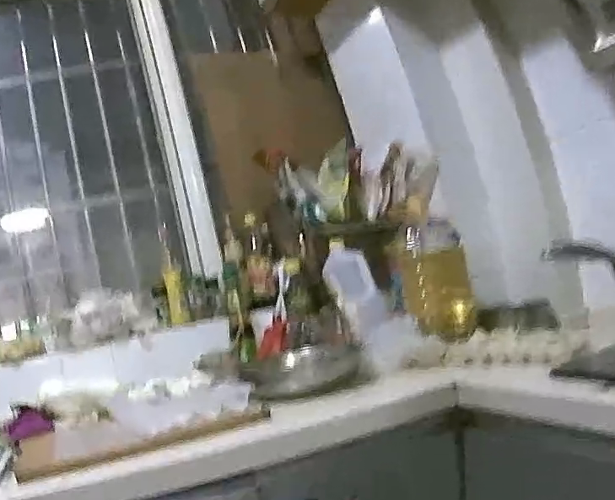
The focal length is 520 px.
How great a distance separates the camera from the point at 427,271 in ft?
3.519

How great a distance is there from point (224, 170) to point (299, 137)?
0.266 meters

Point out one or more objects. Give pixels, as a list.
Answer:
- big barred window [52,165]

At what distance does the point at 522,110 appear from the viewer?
116.9 centimetres

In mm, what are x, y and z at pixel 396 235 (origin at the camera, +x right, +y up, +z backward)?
(201, 38, -1163)

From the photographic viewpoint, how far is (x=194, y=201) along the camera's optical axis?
4.400ft

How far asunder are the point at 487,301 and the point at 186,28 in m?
1.162

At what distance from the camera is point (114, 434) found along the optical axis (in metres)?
0.735

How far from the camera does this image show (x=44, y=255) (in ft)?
4.201

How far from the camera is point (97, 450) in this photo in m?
0.653

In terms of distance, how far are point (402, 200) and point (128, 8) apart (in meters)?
1.040

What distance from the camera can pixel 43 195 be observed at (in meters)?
1.319

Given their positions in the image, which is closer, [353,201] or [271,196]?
[353,201]

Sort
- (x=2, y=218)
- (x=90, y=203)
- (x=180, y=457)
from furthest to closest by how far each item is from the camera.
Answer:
(x=90, y=203), (x=2, y=218), (x=180, y=457)

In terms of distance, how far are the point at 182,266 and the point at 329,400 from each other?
2.074 ft

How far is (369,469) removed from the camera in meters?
0.745

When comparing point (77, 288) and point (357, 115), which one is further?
point (357, 115)

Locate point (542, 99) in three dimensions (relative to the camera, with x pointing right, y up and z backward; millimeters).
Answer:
(598, 401, -1175)
